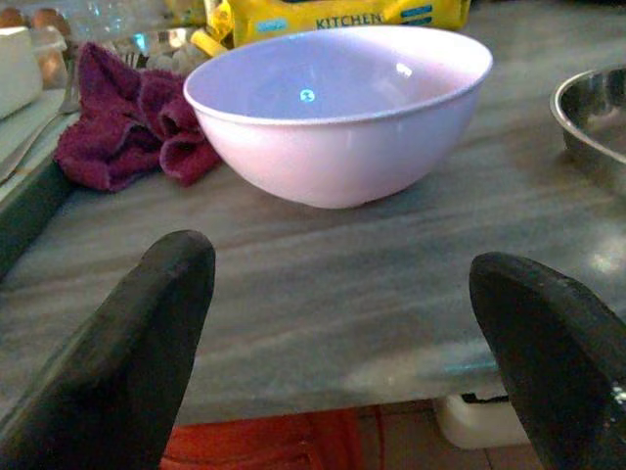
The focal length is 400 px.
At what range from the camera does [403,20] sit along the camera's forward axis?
368 millimetres

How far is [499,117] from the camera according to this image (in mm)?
255

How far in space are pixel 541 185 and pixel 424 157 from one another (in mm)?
77

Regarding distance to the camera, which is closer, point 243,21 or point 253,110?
point 253,110

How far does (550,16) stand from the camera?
45.3cm

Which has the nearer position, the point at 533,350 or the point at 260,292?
the point at 533,350

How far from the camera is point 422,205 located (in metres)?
0.193

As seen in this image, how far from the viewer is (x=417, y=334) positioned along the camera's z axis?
0.137 m

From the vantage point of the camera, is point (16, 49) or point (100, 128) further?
point (16, 49)

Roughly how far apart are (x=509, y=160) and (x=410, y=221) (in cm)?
7.7

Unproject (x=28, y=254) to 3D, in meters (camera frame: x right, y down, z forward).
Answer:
(-0.145, 0.011, 0.196)

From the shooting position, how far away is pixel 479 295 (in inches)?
3.68

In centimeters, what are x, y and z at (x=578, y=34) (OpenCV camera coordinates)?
(26.0, -19.6, 38.7)

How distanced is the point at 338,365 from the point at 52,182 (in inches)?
7.84

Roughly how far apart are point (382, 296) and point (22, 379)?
0.441 feet

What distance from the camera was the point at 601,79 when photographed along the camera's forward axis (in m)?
0.223

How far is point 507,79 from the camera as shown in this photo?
12.12 inches

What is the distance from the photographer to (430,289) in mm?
152

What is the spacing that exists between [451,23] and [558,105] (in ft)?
0.772

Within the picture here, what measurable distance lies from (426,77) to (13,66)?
0.310 metres

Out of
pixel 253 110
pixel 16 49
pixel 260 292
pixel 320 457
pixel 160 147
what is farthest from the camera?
pixel 320 457

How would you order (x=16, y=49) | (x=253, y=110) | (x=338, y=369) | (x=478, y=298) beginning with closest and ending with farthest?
(x=478, y=298)
(x=338, y=369)
(x=253, y=110)
(x=16, y=49)

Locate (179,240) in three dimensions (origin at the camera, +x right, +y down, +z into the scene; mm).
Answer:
(-30, 2, 87)
